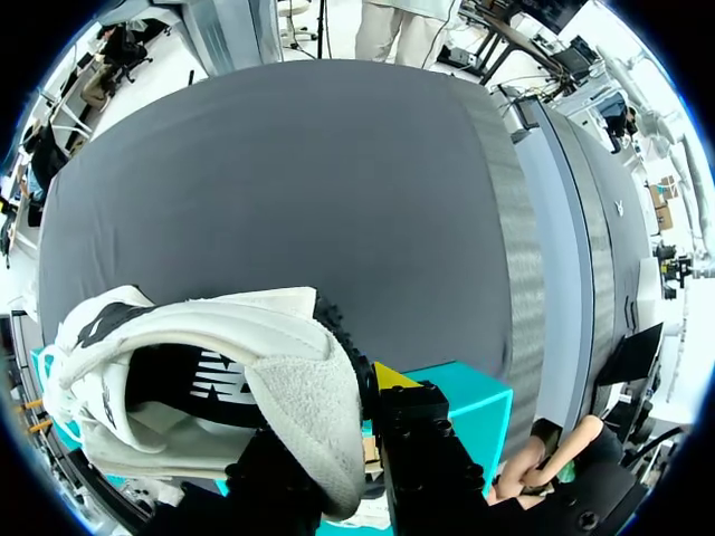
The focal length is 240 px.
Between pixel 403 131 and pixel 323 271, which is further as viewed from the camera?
pixel 403 131

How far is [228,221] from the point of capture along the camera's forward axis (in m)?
0.32

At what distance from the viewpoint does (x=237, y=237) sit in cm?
32.4

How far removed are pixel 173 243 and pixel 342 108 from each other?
385mm

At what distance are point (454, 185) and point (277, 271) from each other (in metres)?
0.33

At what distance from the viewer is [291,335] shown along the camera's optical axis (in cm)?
7.9

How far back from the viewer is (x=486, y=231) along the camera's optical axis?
14.82 inches

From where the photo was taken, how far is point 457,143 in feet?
1.27

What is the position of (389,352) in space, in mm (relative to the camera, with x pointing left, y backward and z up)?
(-50, -338, -118)

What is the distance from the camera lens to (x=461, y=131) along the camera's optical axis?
394 mm

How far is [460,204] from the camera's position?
37.4 centimetres

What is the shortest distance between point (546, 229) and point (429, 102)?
608 millimetres

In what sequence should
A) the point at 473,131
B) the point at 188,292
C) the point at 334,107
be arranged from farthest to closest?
the point at 473,131, the point at 334,107, the point at 188,292

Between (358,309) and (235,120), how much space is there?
0.42m

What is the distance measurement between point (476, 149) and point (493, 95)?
54.17 inches

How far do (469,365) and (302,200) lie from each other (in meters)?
0.39

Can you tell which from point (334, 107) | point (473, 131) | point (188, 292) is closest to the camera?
point (188, 292)

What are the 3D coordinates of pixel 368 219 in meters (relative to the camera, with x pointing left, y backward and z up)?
(-0.019, -0.350, 0.082)

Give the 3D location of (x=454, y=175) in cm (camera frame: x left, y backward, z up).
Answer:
(-17.9, -37.8, 17.8)

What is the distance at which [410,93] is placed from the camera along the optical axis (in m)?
0.39

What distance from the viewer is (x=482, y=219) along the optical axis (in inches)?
14.86

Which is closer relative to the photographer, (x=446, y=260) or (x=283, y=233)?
(x=283, y=233)
